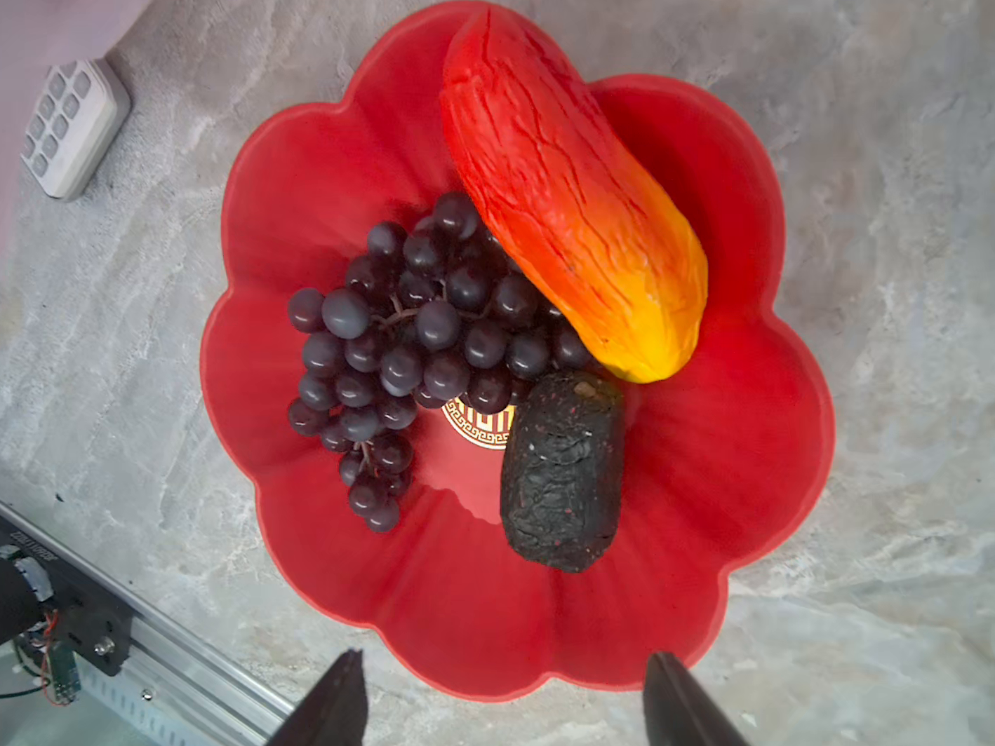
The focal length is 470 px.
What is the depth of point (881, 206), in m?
0.172
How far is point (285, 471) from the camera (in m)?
0.239
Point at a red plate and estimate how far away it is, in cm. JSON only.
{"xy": [778, 426], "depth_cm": 16.0}
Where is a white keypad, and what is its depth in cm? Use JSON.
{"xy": [75, 128], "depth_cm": 25.3}
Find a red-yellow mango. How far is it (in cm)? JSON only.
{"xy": [575, 193], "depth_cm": 13.6}
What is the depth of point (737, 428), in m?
0.172
